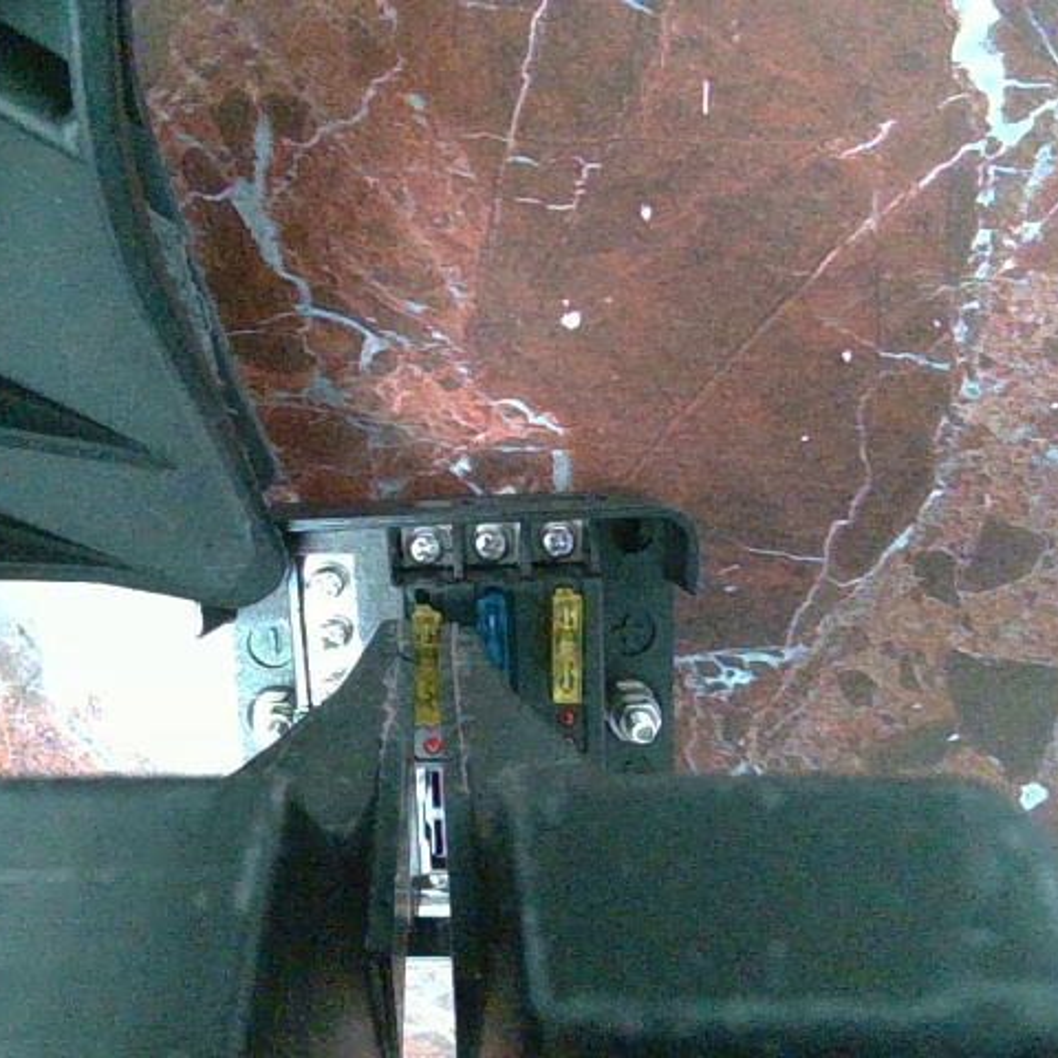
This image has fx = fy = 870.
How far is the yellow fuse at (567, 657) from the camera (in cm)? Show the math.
Physical size: about 2.1 cm
Edge pixels: (567, 589), (567, 704)
Size in the image = 704 - 589 = 115 px
Depth = focal length * physical size / size in the image = 870 * 2.1 / 115 = 15.9 cm
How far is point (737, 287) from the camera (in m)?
0.168
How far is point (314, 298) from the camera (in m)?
0.173
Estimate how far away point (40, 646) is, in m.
0.188
